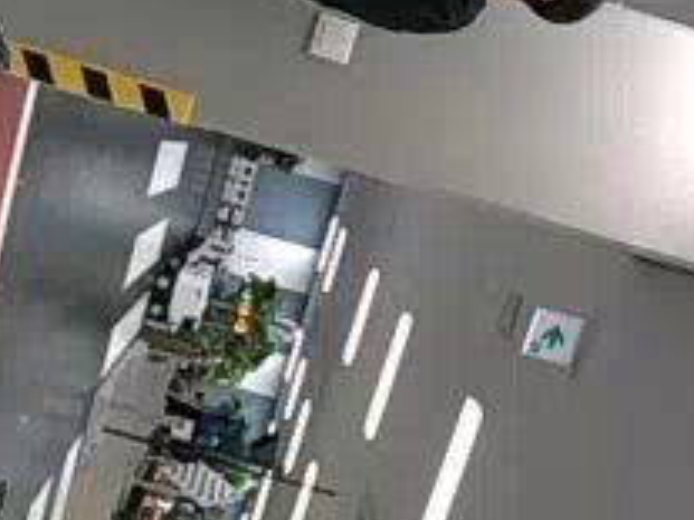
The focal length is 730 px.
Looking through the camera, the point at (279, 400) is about 1025.2 centimeters away.
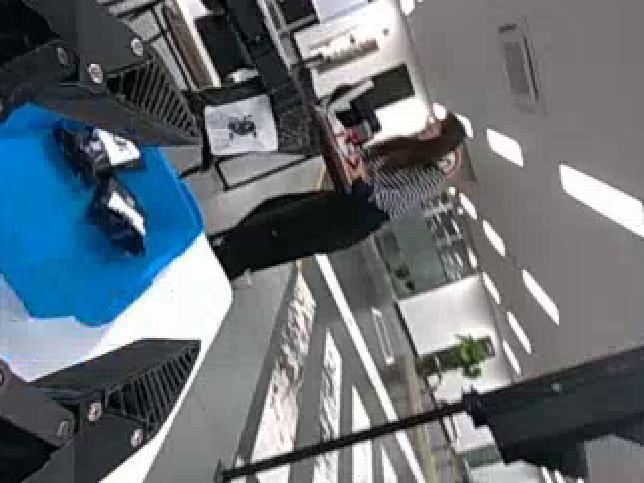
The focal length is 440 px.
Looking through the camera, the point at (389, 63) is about 707.1 centimeters away.
